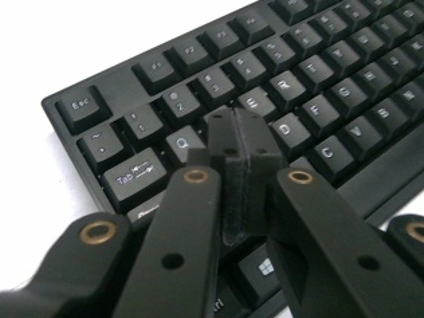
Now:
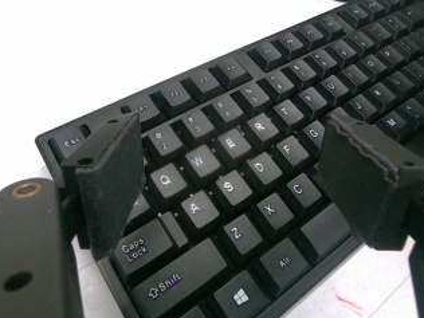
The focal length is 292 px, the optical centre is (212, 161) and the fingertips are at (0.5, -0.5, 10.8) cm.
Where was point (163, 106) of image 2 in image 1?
[177, 64]
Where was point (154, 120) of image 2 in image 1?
[169, 79]
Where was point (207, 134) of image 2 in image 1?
[226, 94]
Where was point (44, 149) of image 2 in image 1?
[52, 113]
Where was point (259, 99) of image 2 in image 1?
[283, 55]
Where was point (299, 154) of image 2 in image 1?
[329, 115]
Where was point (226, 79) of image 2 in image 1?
[245, 34]
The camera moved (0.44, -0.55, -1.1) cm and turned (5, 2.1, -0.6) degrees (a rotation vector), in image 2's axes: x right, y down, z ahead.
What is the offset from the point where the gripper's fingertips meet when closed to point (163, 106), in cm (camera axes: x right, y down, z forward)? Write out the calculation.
In image 1: (177, 64)
Lens distortion: small, but the parallax is too slight for a reliable depth
Depth by eye ≈ 15.5 cm
Right of the camera = (x − centre x) × depth / focal length = (163 − 212) × 15.5 / 292 = -2.6 cm
Down from the camera = (y − centre y) × depth / focal length = (106 − 161) × 15.5 / 292 = -2.9 cm
From the fingertips = (right, down, depth) − fingertips = (-2.6, -2.9, 15.5) − (0.5, -0.5, 10.8) = (-3.1, -2.4, 4.7) cm
Is that point where the fingertips would close? no
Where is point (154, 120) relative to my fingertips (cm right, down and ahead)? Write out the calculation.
In image 1: (169, 79)
Lens distortion: small
Without the rotation = (169, 79) rotated by (-5, -2.1, 0.6) degrees = (160, 105)
Disparity in y = 105 − 120 = -15 px
Pixels from centre = 105 − 161 = -56 px
Depth = (focal length × move down − pixels from centre × move ahead) / disparity = (292 × (-0.55) − (-56) × (-1.1)) / (-15) = (-160.6 − 61.6) / (-15) = -222.2 / (-15) = 14.8 cm
Right of the camera = (x − centre x) × depth / focal length = (154 − 212) × 14.8 / 292 = -2.9 cm
Down from the camera = (y − centre y) × depth / focal length = (120 − 161) × 14.8 / 292 = -2.1 cm
From the fingertips = (right, down, depth) − fingertips = (-2.9, -2.1, 14.8) − (0.5, -0.5, 10.8) = (-3.4, -1.6, 4.0) cm
Is that point where the fingertips would close? no
